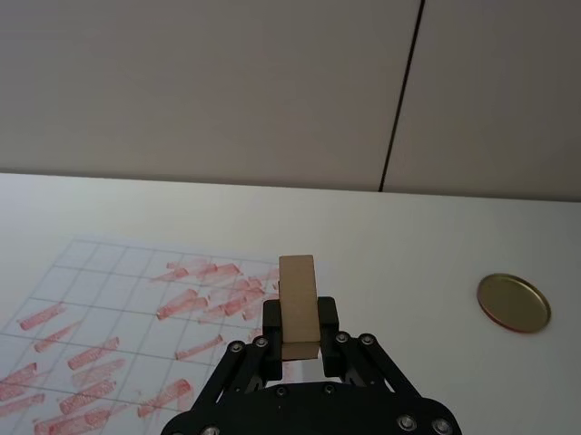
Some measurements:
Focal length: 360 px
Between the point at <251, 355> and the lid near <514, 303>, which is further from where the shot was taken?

Looks like the lid near <514, 303>.

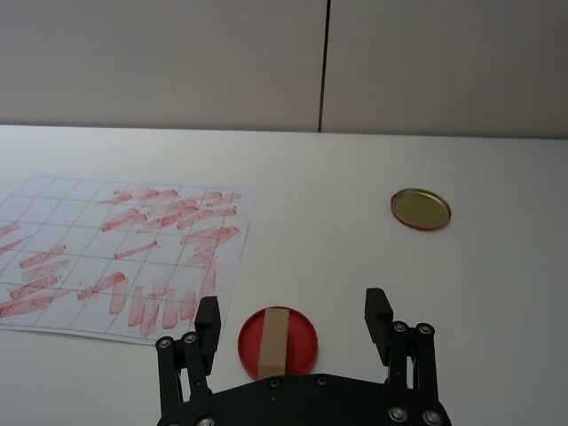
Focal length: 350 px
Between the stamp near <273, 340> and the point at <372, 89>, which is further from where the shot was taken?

Looks like the point at <372, 89>.

